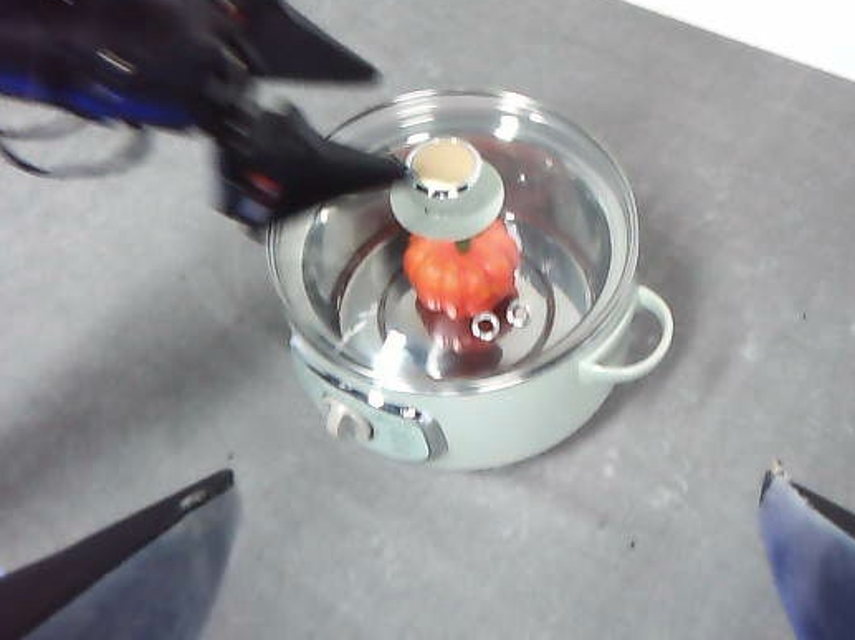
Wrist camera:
(1) What side-to-side motion aligns the claw with the lid @ (458,234)?
Solution: Left by 2.5 centimeters
(2) Report the distance the lid @ (458,234) lies ahead of the fingertips along the gripper's heading.
Solution: Roughly 32.5 centimeters
(3) Right or left: which way to slide the gripper toward the pumpkin @ (460,272)?
Solution: Left
